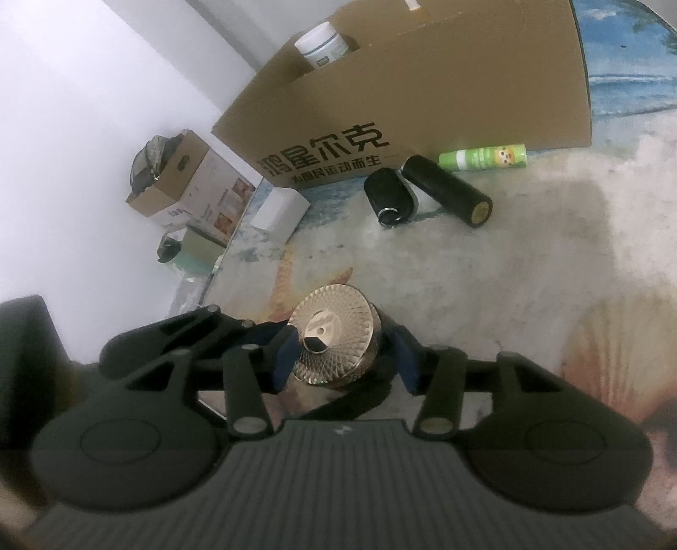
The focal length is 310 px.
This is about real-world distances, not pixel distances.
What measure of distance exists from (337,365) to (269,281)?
174 millimetres

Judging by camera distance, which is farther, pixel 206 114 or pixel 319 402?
pixel 206 114

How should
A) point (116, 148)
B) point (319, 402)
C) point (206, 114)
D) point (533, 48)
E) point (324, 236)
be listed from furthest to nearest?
point (116, 148), point (206, 114), point (324, 236), point (319, 402), point (533, 48)

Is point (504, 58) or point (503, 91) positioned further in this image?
point (503, 91)

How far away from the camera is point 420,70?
0.534 feet

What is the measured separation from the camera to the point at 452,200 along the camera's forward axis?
19.0 cm

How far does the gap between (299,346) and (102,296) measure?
4.917 ft

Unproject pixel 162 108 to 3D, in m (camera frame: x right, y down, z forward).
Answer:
(-0.729, -0.603, 1.015)

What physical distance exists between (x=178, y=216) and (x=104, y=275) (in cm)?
48.6

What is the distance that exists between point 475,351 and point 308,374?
0.089m

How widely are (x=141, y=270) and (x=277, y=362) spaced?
153.9cm

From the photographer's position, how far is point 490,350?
5.84 inches

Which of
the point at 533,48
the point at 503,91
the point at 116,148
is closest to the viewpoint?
the point at 533,48

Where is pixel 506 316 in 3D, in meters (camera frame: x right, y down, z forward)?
(0.088, 0.032, 0.152)

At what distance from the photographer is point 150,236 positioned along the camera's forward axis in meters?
1.342

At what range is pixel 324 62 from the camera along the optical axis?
0.322m

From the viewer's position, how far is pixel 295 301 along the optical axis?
0.252 metres

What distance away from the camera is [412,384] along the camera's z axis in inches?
3.79

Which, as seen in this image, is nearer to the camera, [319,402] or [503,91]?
[503,91]

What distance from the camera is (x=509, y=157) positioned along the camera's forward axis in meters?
0.185

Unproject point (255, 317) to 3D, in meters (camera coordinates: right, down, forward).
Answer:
(-0.079, 0.053, 0.272)

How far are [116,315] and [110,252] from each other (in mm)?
297

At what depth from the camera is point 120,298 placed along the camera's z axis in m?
1.219
